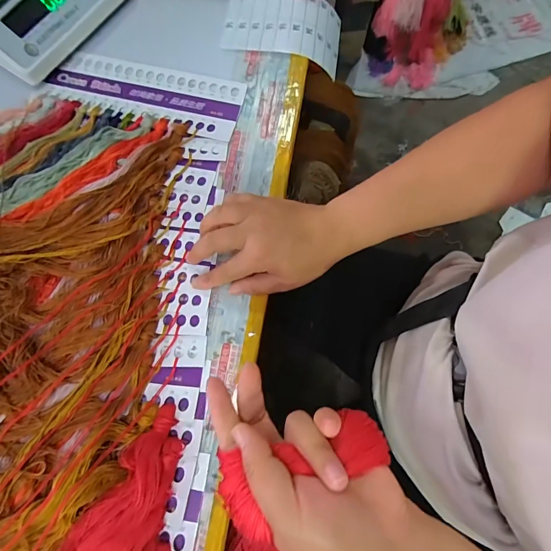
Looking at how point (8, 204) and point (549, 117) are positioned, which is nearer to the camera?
point (549, 117)

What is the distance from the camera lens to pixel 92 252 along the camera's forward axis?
0.35 m

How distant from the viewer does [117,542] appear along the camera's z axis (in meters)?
0.28

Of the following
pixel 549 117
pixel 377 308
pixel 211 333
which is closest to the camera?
pixel 549 117

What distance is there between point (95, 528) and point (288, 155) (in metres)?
0.39

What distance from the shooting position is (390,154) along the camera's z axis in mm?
1108

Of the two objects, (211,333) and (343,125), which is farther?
(343,125)

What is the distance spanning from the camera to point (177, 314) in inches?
14.11

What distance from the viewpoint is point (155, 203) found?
14.88 inches

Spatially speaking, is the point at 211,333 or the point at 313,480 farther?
the point at 211,333

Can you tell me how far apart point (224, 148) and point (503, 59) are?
47.52 inches

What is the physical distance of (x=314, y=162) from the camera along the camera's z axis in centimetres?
73.8

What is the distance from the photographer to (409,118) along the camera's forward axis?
3.567 feet

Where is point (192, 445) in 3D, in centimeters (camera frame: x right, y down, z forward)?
(-7.6, 15.6, 32.6)

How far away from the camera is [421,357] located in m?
0.34

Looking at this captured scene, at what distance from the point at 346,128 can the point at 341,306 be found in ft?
1.51

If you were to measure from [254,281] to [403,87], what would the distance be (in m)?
1.05

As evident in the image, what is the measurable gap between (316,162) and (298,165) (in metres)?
0.04

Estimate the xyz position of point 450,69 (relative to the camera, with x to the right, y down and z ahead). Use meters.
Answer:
(0.553, -0.649, 1.122)

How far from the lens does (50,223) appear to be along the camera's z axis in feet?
1.15

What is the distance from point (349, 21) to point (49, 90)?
87.6cm

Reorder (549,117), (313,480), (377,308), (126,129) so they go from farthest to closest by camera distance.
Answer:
(377,308), (126,129), (549,117), (313,480)

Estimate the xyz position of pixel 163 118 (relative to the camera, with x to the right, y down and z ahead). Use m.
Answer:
(-0.131, -0.183, 0.415)
